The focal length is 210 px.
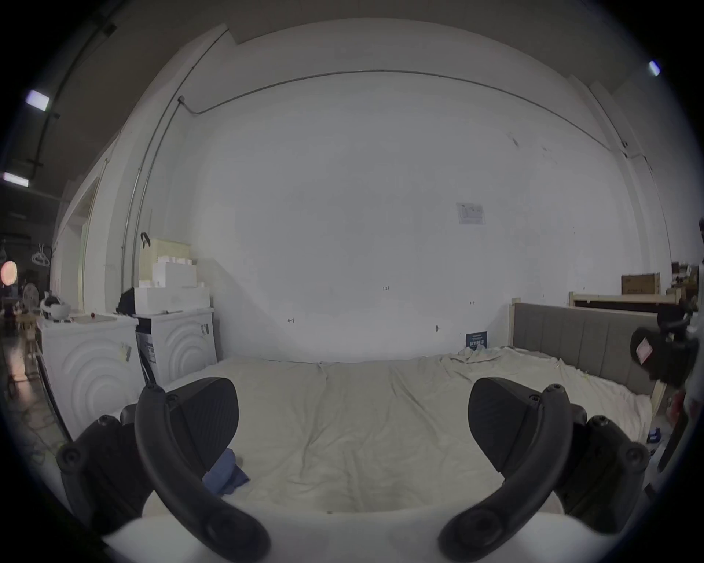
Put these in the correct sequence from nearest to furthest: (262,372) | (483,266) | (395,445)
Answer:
1. (395,445)
2. (262,372)
3. (483,266)

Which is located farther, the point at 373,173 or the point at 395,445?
the point at 373,173

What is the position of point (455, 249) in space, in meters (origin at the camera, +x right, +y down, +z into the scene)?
(0.711, -0.223, 1.309)

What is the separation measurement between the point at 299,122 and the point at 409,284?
1.624m

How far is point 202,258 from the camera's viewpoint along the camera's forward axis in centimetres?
144.9

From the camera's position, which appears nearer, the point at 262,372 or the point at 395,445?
the point at 395,445

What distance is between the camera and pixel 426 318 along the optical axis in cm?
130.3

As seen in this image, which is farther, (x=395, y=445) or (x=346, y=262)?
(x=346, y=262)

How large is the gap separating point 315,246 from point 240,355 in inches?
39.27

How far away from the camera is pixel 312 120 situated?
141.3 centimetres

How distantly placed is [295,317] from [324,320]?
0.204 m

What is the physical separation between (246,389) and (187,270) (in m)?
0.885

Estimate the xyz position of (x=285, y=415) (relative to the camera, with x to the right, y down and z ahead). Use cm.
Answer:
(-24.0, 47.9, 62.9)

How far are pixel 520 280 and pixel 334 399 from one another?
4.999ft

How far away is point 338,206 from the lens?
4.507 ft

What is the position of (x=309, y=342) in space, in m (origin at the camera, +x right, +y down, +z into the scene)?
(-0.285, 0.407, 1.341)

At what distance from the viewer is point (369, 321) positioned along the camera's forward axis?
1.324m

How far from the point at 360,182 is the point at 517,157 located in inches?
60.33

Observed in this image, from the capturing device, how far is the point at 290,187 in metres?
1.405

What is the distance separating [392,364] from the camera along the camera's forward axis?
115.6cm

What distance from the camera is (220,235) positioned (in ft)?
4.726

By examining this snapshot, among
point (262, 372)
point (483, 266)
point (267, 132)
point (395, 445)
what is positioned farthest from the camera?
point (267, 132)

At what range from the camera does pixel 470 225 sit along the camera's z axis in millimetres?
1308
